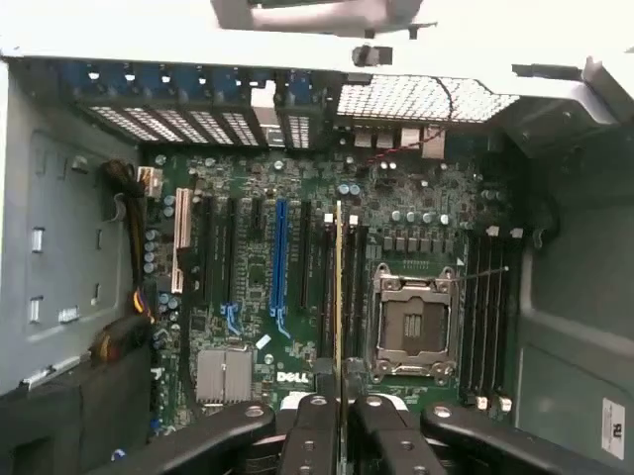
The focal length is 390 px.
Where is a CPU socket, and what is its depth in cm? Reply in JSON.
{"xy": [412, 329], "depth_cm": 33.2}
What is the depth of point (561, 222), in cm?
29.3
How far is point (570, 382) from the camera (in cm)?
26.9
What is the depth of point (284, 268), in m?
0.33
